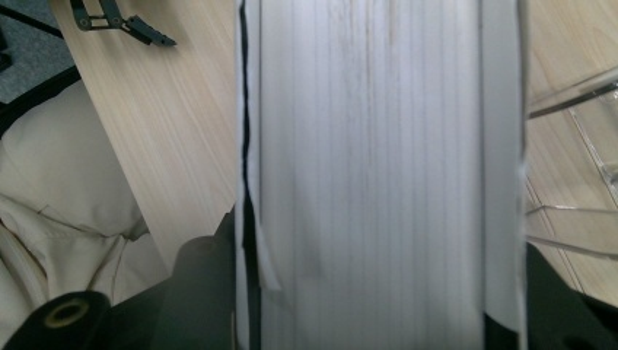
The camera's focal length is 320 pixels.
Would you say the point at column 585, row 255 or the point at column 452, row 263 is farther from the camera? Between the point at column 585, row 255 and the point at column 452, row 263, the greater distance from the camera belongs to the point at column 585, row 255.
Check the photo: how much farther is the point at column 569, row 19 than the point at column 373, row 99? The distance from the camera to the point at column 569, row 19 exceeds that to the point at column 373, row 99 by 19.5 cm.
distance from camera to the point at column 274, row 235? The point at column 274, row 235 sits 6.9 cm from the camera.
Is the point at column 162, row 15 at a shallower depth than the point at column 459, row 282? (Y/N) N.
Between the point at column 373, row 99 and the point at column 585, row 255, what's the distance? Between the point at column 373, row 99 and the point at column 585, row 255, the distance is 29.4 cm.
